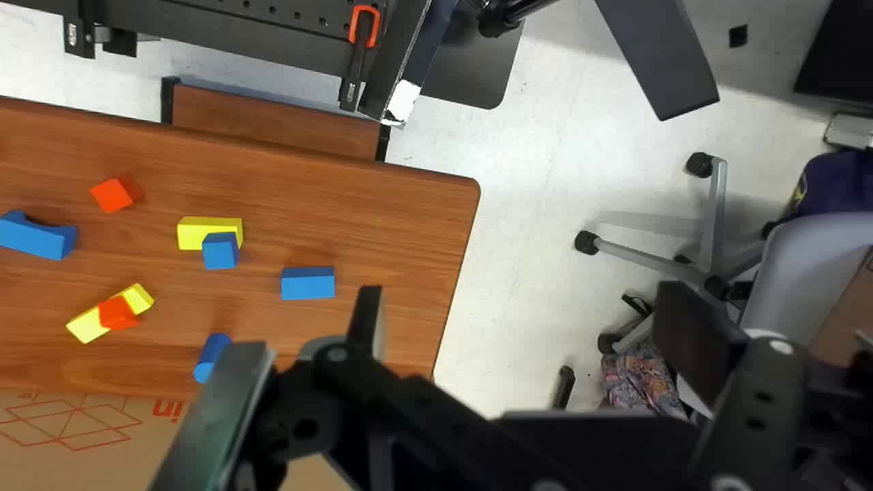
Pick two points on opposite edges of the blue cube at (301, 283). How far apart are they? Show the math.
Physical span: about 5.8 cm
Edge pixels: (281, 284), (334, 282)
Span in pixels = sqrt((334 - 281)^2 + (284 - 282)^2) = 53 px
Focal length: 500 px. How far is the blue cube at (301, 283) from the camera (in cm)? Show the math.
Depth = focal length * physical span / span in pixels = 500 * 5.8 / 53 = 54.7 cm
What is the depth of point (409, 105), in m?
0.56
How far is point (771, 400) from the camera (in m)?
0.09
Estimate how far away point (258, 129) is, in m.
1.16
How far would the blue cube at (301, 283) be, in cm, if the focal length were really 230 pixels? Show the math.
Depth = focal length * physical span / span in pixels = 230 * 5.8 / 53 = 25.2 cm
